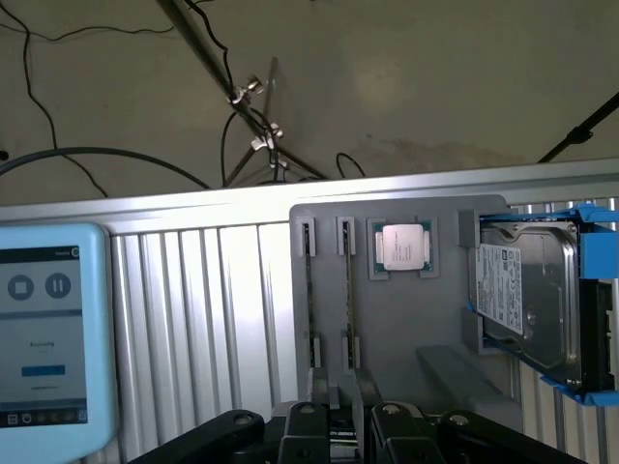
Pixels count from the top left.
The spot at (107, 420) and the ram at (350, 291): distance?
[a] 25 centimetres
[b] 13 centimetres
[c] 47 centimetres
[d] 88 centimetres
a
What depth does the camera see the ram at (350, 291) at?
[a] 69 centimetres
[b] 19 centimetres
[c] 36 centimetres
c
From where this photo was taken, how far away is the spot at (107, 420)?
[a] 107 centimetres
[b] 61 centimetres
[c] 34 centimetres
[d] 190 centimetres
c
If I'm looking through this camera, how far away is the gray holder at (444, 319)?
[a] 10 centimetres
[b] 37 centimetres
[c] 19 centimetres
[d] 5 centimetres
b
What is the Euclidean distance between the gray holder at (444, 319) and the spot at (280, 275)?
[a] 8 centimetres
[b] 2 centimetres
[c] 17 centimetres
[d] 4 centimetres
c
